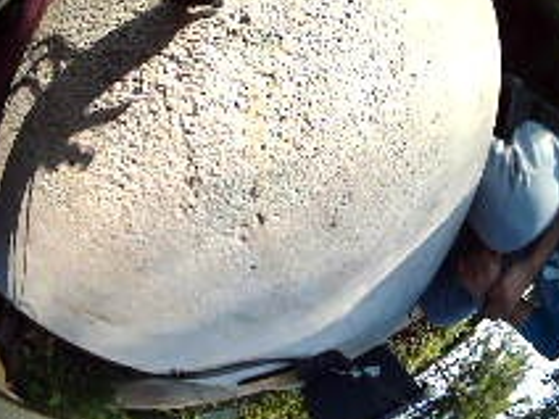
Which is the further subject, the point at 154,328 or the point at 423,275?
the point at 423,275

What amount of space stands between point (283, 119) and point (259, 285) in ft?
0.383

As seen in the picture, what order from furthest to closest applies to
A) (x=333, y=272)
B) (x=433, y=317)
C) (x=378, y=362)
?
(x=378, y=362) → (x=433, y=317) → (x=333, y=272)

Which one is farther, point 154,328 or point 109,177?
point 154,328

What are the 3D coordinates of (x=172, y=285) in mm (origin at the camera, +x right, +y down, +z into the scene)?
(-73, 51, 118)

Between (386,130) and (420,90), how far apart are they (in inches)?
1.51

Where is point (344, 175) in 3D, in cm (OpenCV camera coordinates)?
(3.8, -2.0, 11.3)

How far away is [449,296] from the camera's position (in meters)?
0.339

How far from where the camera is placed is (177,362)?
0.670 ft

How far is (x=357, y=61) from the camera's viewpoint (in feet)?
0.257

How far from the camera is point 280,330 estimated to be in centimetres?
21.1

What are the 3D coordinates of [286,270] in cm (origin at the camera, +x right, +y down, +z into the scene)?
(0.5, 4.5, 14.5)

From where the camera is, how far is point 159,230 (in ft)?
0.307

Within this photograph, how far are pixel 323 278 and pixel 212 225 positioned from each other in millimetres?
113

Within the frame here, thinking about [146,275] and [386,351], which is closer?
[146,275]

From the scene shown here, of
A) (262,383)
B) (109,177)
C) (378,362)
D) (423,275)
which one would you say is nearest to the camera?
(109,177)

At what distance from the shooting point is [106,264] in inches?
3.65

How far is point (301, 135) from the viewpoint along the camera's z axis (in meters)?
0.091

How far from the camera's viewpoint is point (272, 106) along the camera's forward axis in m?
0.080

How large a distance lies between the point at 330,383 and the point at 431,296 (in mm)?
574

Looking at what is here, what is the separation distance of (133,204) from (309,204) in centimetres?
9.4

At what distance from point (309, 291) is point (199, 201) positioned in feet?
0.435

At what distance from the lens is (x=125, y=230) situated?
0.284 ft
